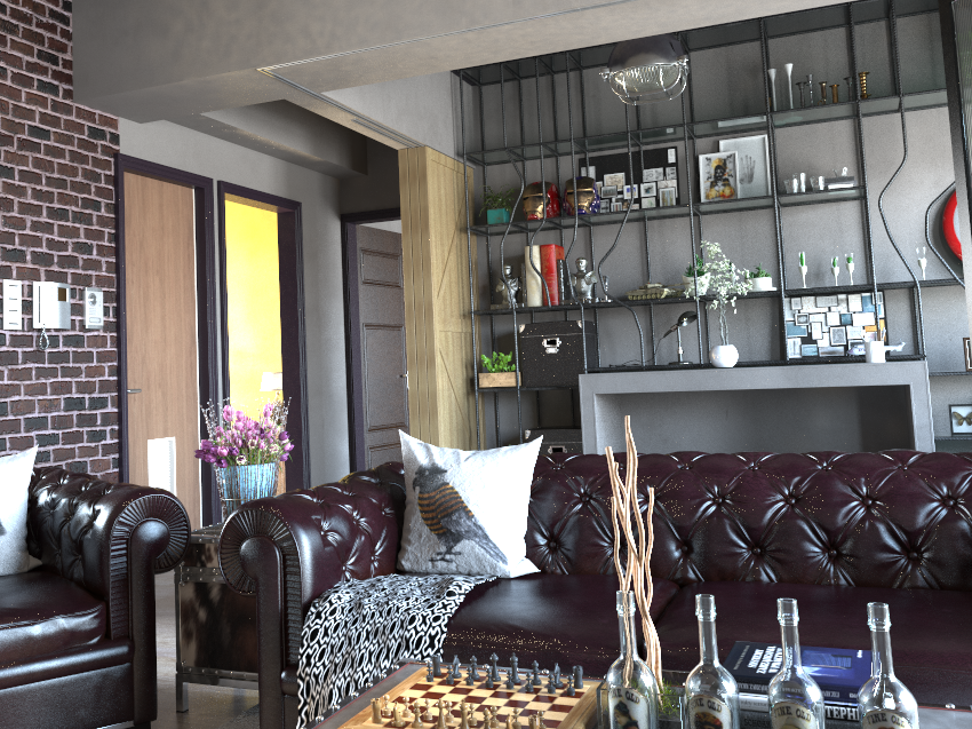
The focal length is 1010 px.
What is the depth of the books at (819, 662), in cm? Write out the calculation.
Edges: (724, 661), (868, 678)
Actual span ~ 27.0 cm
Span in pixels = sqrt((868 - 724)**2 + (678 - 661)**2) = 145 px
Depth = focal length * actual span / span in pixels = 1010 * 27.0 / 145 = 188.1 cm
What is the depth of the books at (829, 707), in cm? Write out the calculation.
Edges: (739, 701), (857, 711)
Actual span ~ 21.9 cm
Span in pixels = sqrt((857 - 739)**2 + (711 - 701)**2) = 118 px
Depth = focal length * actual span / span in pixels = 1010 * 21.9 / 118 = 187.4 cm
